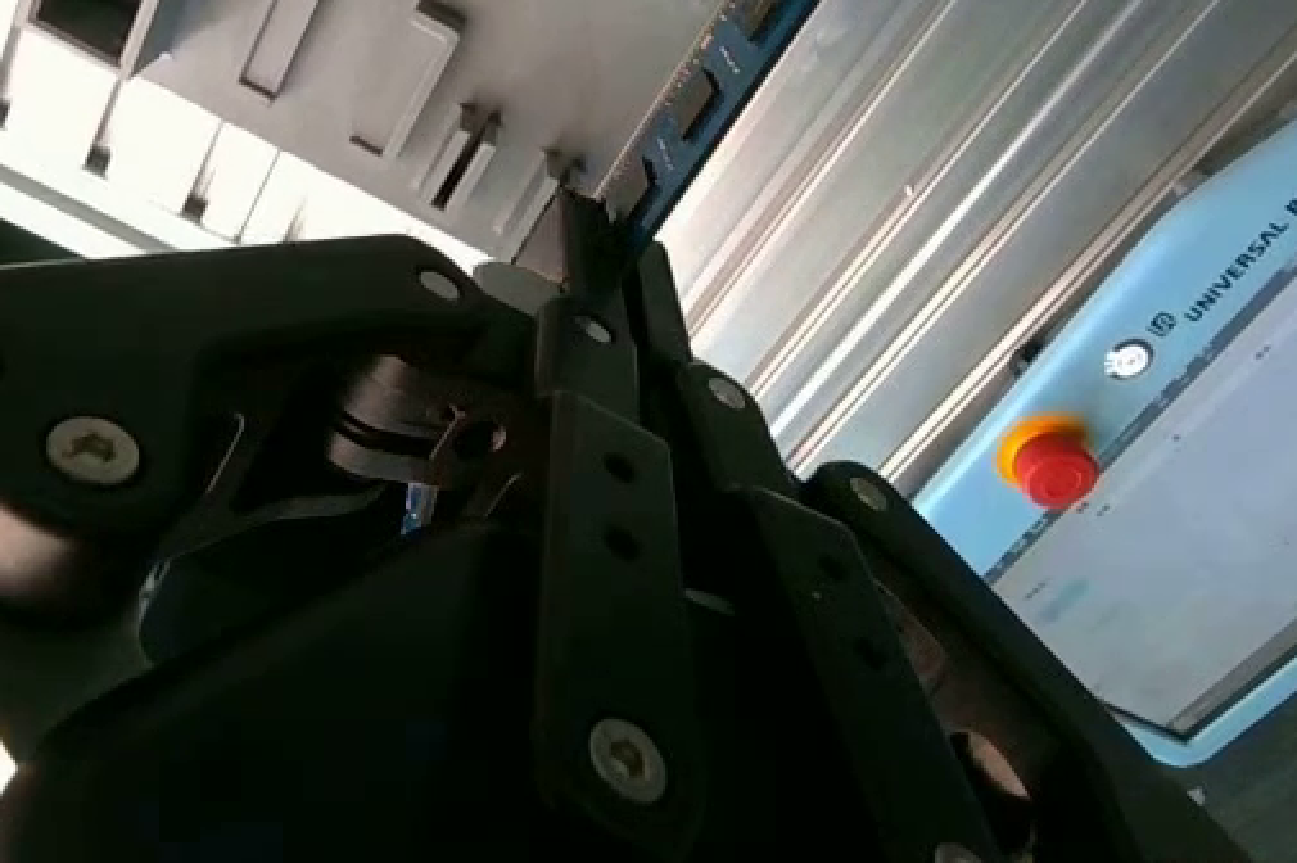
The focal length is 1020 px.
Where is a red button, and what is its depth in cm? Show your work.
Position in the image: (1056, 471)
Opposite edges: (1034, 437), (1076, 501)
Size in the image = √((1076 - 1034)² + (501 - 437)²) = 77 px
Real size ≈ 2.9 cm
Depth = focal length · real size / size in the image = 1020 · 2.9 / 77 = 38.4 cm
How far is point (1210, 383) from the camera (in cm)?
39.6
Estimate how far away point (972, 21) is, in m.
0.357
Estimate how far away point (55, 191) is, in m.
0.400
